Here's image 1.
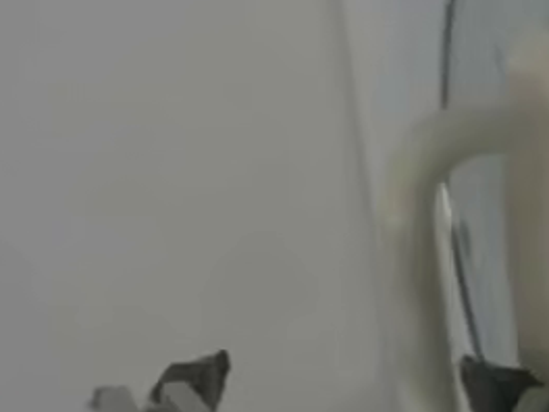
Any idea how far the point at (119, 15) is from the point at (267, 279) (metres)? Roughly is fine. Approximately 0.22 m.
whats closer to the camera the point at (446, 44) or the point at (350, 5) The point at (446, 44) is in front.
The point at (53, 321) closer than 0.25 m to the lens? No
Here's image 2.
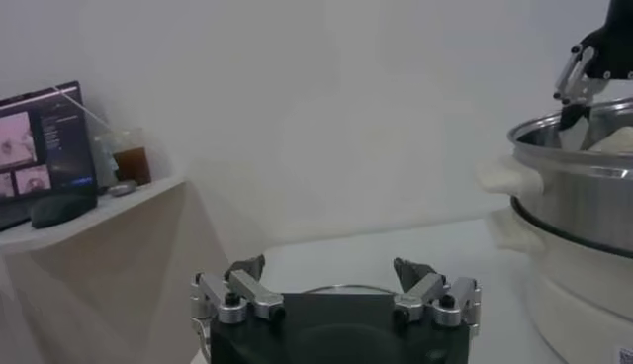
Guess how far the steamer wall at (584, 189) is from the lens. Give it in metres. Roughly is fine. Roughly 0.24 m from the viewpoint.
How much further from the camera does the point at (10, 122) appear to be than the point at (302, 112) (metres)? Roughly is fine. Around 0.10 m, I think.
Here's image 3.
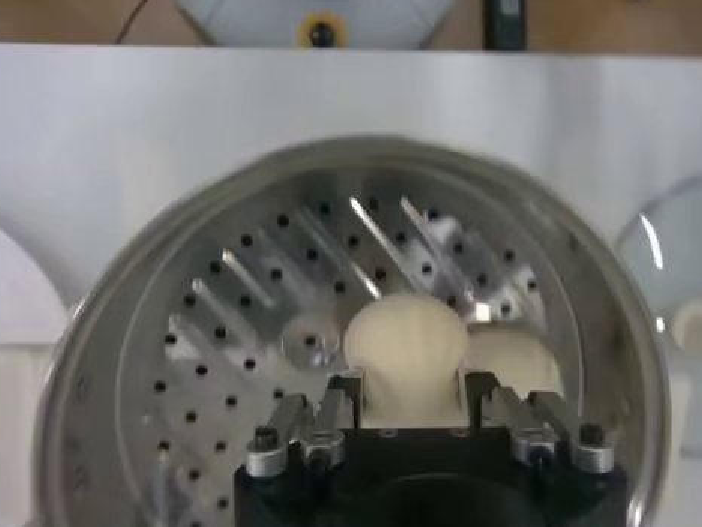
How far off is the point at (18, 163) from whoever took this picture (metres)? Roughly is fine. It's about 0.41 m away.
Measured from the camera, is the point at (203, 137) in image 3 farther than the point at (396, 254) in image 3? Yes
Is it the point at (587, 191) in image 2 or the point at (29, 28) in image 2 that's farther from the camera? The point at (29, 28) in image 2 is the more distant one.
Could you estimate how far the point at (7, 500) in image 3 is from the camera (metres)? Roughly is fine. Roughly 0.24 m from the viewpoint.
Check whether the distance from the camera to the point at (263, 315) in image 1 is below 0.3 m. No
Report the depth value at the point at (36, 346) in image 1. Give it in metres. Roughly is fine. It's roughly 0.53 m from the lens.
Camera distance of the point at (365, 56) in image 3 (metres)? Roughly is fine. The depth is 0.43 m.
